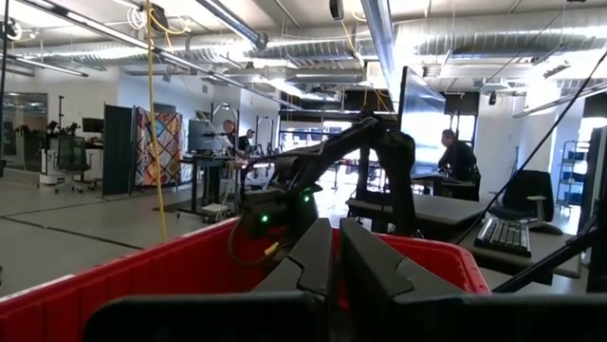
1. how far till the fingertips are even with the bin seen at 188,266
Reply in plain English.
0.291m more.
2. Left/right offset of the bin seen at 188,266 with respect to the end effector? Reply in plain English.
Roughly 0.190m to the left for the bin seen at 188,266.
3. In the end effector frame, what up/down move lines me up with the bin seen at 188,266? Reply in plain English.
0.234m down relative to the gripper axis.
